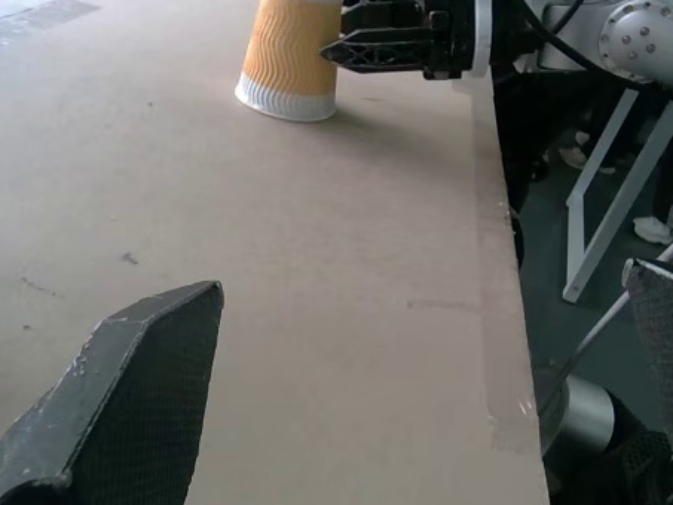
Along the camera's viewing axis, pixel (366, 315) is 25 centimeters out.
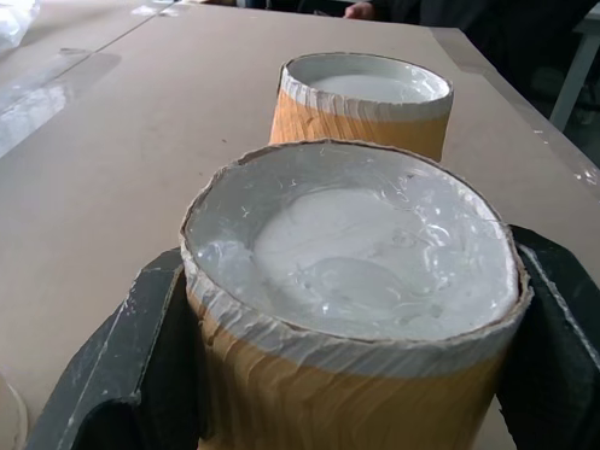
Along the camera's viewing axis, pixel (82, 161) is 25 centimeters out.
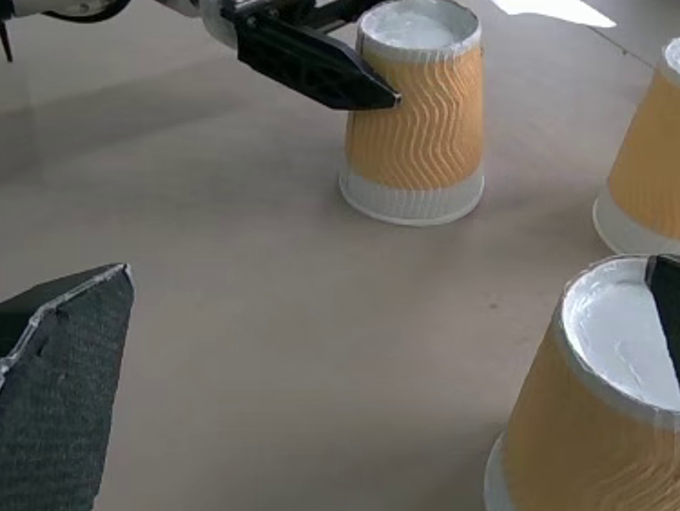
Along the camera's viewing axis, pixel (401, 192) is 33 centimeters out.
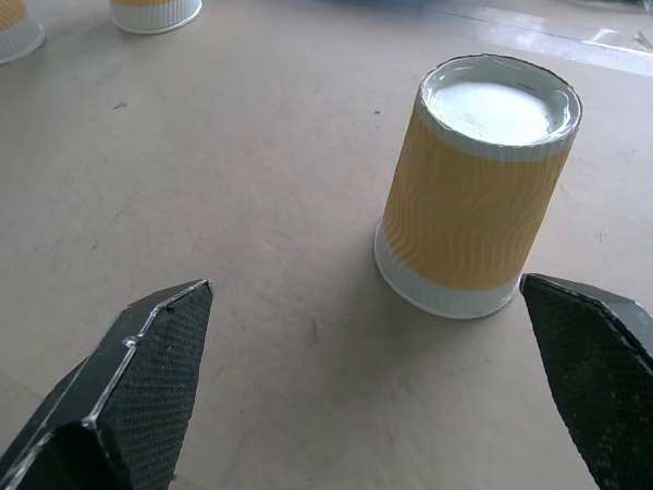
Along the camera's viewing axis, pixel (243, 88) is 29 centimeters out.
